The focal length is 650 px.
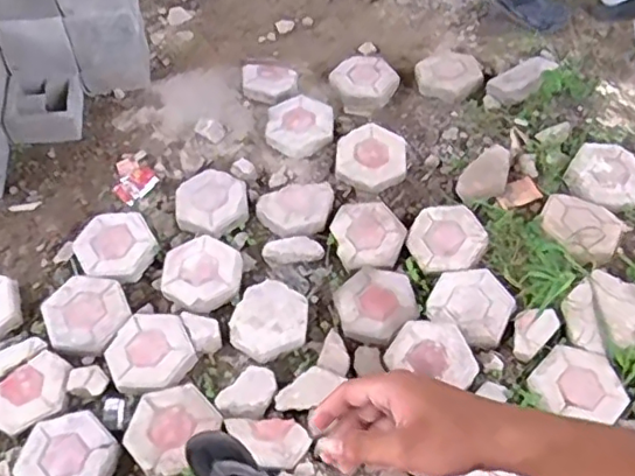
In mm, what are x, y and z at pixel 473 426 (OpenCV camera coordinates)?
(102, 123, 423)

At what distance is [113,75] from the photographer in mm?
2079

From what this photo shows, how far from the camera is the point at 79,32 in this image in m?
1.930

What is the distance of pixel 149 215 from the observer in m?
1.861

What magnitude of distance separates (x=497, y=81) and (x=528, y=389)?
3.158 ft

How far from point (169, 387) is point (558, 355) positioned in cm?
92.2

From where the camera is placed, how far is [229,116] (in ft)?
6.674

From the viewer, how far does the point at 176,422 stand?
1.504 metres

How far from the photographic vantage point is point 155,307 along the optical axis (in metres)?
1.736

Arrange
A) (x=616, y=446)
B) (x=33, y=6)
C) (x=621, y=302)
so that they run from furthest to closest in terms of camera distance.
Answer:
1. (x=33, y=6)
2. (x=621, y=302)
3. (x=616, y=446)

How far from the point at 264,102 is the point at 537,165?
2.770 ft

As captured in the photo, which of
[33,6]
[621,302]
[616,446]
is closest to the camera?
[616,446]

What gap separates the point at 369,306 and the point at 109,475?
2.372ft

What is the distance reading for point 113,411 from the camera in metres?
1.538

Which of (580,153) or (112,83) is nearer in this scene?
(580,153)

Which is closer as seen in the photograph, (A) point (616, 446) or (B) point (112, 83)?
(A) point (616, 446)

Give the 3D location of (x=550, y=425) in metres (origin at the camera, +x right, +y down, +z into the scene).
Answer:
(0.152, 0.122, 0.423)

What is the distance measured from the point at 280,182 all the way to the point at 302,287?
348 mm

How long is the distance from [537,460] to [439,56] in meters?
1.951

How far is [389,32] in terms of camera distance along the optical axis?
7.040 feet

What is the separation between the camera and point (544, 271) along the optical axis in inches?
63.78

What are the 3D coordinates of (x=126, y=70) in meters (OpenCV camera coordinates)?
(-0.603, -0.529, 2.065)

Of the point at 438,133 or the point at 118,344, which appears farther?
the point at 438,133
